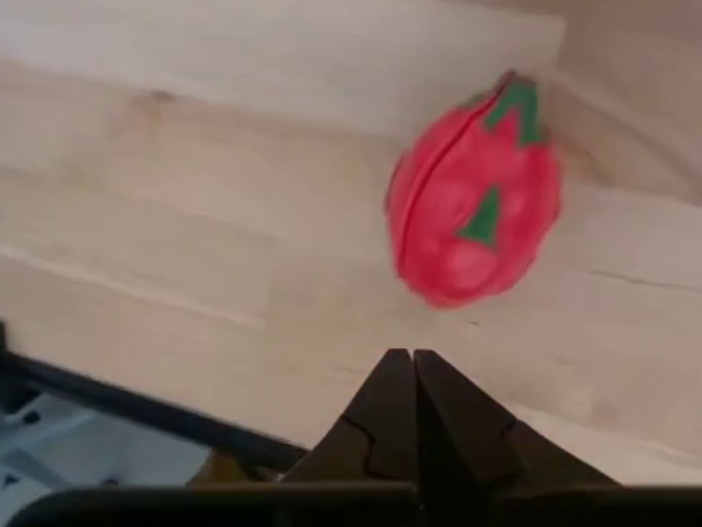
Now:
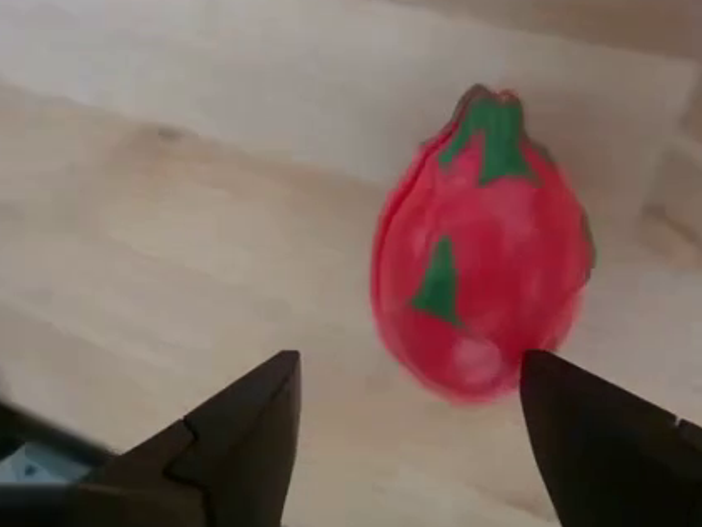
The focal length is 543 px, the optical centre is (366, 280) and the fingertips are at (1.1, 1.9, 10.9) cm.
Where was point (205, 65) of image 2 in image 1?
[196, 37]
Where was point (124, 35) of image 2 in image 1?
[123, 14]
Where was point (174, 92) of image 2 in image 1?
[169, 61]
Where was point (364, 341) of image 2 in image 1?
[361, 267]
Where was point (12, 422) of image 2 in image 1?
[27, 374]
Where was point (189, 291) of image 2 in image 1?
[192, 234]
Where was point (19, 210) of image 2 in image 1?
[30, 175]
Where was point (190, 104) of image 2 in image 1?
[186, 69]
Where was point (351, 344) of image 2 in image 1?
[347, 270]
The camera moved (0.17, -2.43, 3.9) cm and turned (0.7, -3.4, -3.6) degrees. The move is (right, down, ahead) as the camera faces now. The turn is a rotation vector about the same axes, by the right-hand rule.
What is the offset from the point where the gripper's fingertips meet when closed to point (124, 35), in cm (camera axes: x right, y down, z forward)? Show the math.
In image 1: (123, 14)
Lens distortion: small
Without the rotation = (123, 14) rotated by (-0.7, 3.4, 3.6) degrees = (178, 15)
Parallax in x = 178 − 124 = 54 px
Pixels from centre = 178 − 366 = -188 px
Depth = (focal length × move right − pixels from centre × move ahead) / parallax = (543 × 0.17 − (-188) × 3.9) / 54 = (92.31 − (-733.2)) / 54 = 825.51 / 54 = 15.3 cm
Right of the camera = (x − centre x) × depth / focal length = (124 − 366) × 15.3 / 543 = -6.8 cm
Down from the camera = (y − centre y) × depth / focal length = (35 − 280) × 15.3 / 543 = -6.9 cm
Offset = (right, down, depth) − fingertips = (-6.8, -6.9, 15.3) − (1.1, 1.9, 10.9) = (-7.9, -8.8, 4.4) cm
Would closing now pinch that exact spot? no
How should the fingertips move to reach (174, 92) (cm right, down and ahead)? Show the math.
In image 1: (169, 61)
Lens distortion: small
Without the rotation = (169, 61) rotated by (-0.7, 3.4, 3.6) degrees = (219, 62)
Parallax in x = 219 − 174 = 45 px
Pixels from centre = 219 − 366 = -147 px
Depth = (focal length × move right − pixels from centre × move ahead) / parallax = (543 × 0.17 − (-147) × 3.9) / 45 = (92.31 − (-573.3)) / 45 = 665.61 / 45 = 14.8 cm
Right of the camera = (x − centre x) × depth / focal length = (174 − 366) × 14.8 / 543 = -5.2 cm
Down from the camera = (y − centre y) × depth / focal length = (92 − 280) × 14.8 / 543 = -5.1 cm
Offset = (right, down, depth) − fingertips = (-5.2, -5.1, 14.8) − (1.1, 1.9, 10.9) = (-6.3, -7.0, 3.9) cm
Would closing now pinch that exact spot? no
